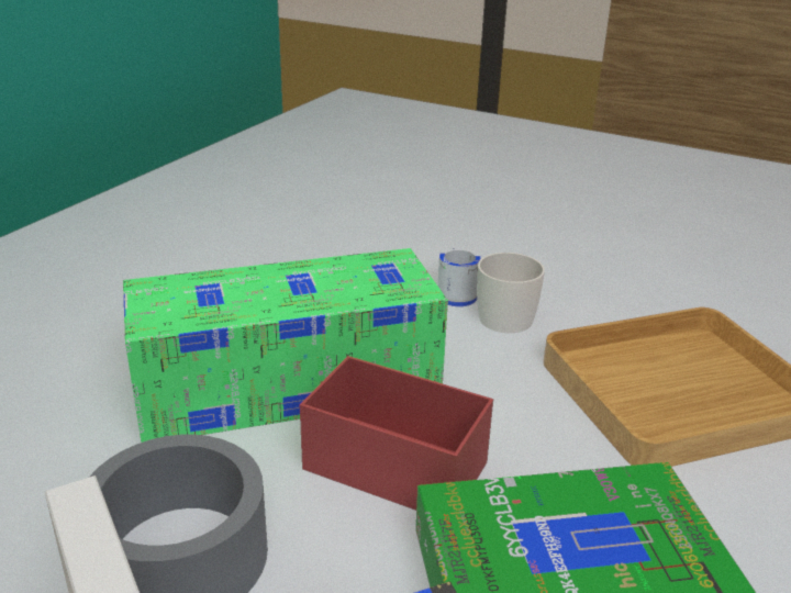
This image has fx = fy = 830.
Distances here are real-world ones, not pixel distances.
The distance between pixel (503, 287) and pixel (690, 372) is 156mm.
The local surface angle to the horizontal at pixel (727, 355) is 0 degrees.
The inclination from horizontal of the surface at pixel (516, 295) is 88 degrees.
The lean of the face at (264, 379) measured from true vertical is 0 degrees.
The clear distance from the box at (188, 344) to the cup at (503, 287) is 63mm.
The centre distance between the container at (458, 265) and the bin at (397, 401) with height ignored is 233mm.
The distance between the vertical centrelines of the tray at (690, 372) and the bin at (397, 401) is 227mm.
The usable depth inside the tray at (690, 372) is 19mm.
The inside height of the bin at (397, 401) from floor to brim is 49mm.
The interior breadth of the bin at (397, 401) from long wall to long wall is 58mm.
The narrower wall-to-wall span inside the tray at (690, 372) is 135mm.
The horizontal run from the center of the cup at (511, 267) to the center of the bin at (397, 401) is 211mm.
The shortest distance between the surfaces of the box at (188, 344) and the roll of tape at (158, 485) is 56mm.
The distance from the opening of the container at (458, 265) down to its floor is 33mm.
